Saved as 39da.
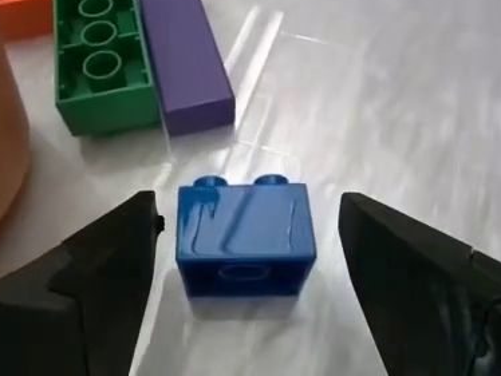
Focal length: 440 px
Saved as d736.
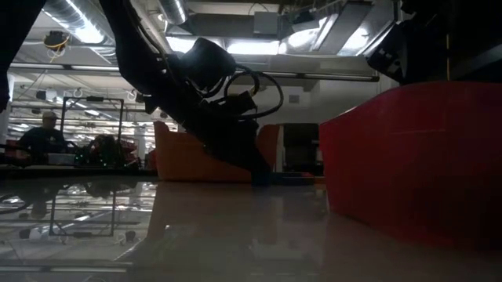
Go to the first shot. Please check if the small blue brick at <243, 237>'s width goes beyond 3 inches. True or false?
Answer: False
